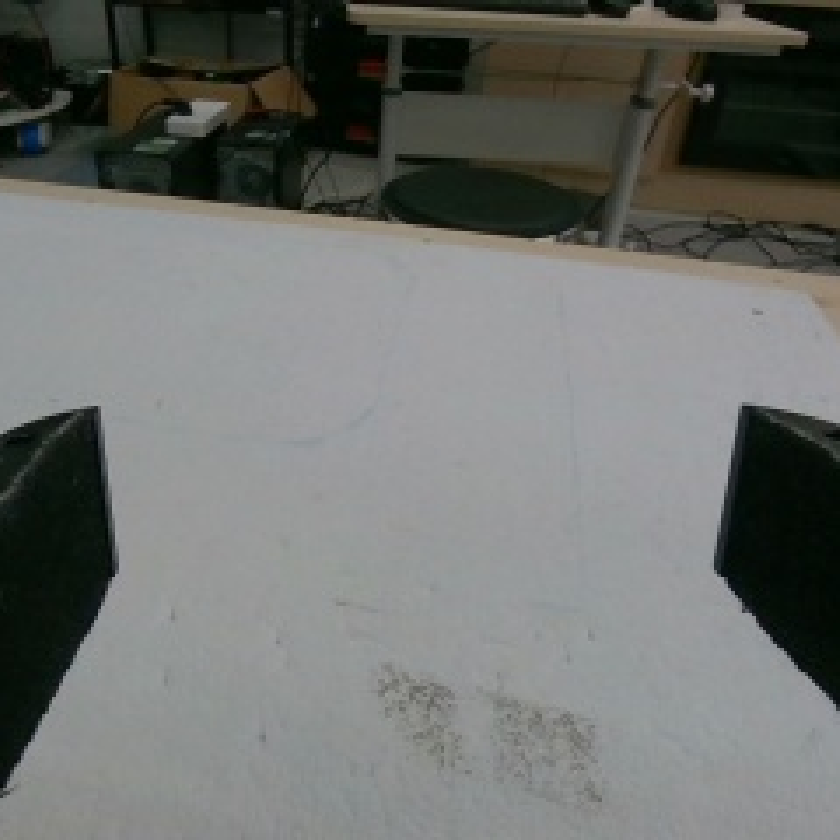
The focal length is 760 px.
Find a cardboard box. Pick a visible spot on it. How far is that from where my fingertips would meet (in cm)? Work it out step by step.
Where the fingertips would meet: pixel (396, 476), depth ≈ 11.2 cm
Cardboard box: pixel (267, 89), depth ≈ 251.1 cm
Ahead = object depth − fingertip depth = 251.1 − 11.2 = 239.9 cm
Right of the fingertips ≈ -23.2 cm
Down from the fingertips ≈ -110.6 cm
Straight-line distance = √(ahead² + right² + down²) = √(239.9² + (-23.2)² + (-110.6)²) = 265.2 cm
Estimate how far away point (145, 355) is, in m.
0.306
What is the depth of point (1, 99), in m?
2.632
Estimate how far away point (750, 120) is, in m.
2.386
